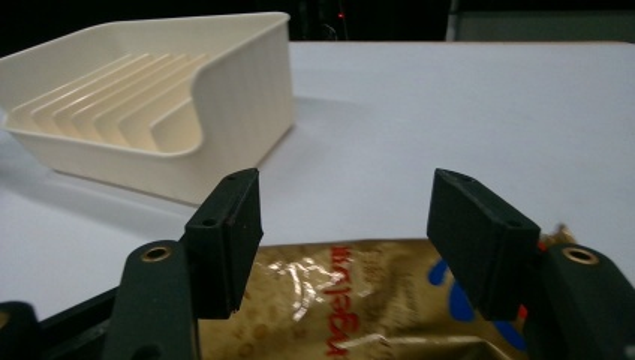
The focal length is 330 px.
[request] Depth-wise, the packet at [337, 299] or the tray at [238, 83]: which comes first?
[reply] The packet
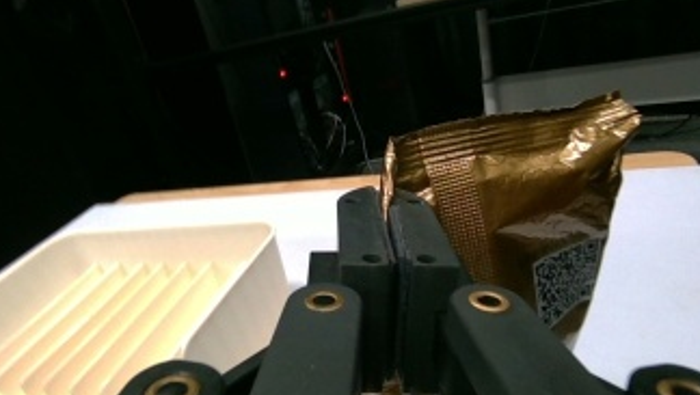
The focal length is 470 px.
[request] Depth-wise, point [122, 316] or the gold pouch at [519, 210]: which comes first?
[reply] The gold pouch at [519, 210]
